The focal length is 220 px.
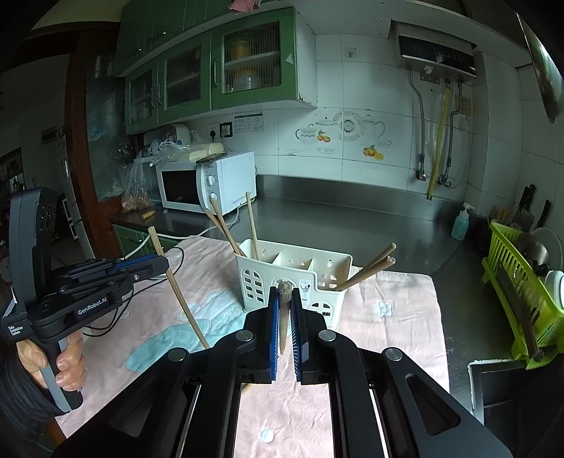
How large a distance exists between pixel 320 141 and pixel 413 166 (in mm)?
467

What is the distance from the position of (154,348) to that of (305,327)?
1.296ft

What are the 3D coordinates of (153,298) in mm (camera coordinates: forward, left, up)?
(453, 312, -144)

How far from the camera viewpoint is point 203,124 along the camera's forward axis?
112.5cm

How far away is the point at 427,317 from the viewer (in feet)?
1.237

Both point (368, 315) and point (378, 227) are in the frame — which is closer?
point (368, 315)

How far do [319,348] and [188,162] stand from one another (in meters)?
0.977

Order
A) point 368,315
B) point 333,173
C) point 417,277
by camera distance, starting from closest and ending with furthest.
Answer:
point 368,315, point 417,277, point 333,173

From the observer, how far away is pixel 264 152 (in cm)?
109.0

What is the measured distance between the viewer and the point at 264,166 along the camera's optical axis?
1.128 m

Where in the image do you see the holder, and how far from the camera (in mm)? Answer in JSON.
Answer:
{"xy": [328, 282], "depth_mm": 361}

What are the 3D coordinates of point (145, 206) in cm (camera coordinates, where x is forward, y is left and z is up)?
(108.7, 80.1, 19.8)

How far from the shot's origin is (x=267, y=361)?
6.8cm

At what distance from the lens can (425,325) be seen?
359 mm

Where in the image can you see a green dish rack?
(521, 289)

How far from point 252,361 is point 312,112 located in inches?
42.41

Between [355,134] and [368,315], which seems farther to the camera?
[355,134]

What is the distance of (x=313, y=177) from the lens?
1.059m

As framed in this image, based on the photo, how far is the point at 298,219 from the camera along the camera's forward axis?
0.887 metres
